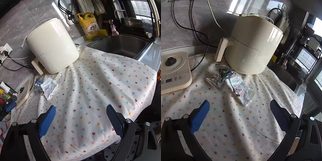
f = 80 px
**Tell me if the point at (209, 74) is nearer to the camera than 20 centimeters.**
No

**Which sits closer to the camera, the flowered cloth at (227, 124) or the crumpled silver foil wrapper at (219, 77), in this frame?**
flowered cloth

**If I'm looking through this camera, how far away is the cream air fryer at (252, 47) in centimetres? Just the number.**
25.4

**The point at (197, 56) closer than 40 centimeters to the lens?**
Yes

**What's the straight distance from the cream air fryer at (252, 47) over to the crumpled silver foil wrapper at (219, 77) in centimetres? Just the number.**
15.6

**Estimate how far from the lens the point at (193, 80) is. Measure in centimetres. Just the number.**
22.6

